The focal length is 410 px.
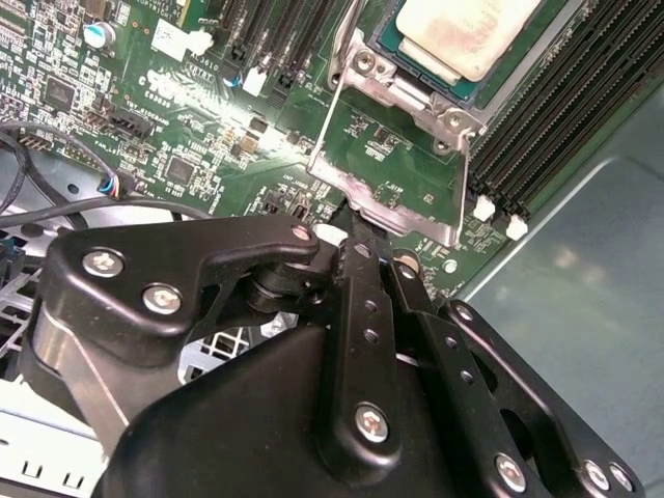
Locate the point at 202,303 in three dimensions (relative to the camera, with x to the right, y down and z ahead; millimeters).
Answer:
(-29, 13, 94)

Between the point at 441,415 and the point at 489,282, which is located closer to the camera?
the point at 441,415

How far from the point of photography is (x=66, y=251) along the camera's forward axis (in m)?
0.068

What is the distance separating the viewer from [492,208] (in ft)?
0.609

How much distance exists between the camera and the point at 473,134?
181 mm

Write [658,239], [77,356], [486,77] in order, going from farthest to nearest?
[486,77]
[658,239]
[77,356]

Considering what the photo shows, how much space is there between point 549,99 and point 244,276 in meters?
0.152

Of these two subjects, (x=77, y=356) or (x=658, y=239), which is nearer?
(x=77, y=356)

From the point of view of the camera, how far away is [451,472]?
0.069 m

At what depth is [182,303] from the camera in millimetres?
71

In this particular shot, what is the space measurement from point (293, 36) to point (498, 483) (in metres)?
0.161

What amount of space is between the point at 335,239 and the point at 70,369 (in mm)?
83

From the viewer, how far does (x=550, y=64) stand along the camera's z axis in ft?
0.550

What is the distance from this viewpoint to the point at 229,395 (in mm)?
62

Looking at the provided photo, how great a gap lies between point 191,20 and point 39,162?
0.419 feet

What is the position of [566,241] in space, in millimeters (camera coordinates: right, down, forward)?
(106, -3, 184)

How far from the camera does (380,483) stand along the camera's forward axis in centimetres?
6.1

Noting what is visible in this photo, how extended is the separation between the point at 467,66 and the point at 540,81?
0.115 feet

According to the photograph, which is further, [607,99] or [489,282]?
[489,282]

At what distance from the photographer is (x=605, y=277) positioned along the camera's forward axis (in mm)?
159

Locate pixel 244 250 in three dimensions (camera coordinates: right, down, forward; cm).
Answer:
(-2.0, 0.1, 9.5)

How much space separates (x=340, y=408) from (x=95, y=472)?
19.3 cm

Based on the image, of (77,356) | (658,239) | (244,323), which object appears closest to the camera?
(77,356)
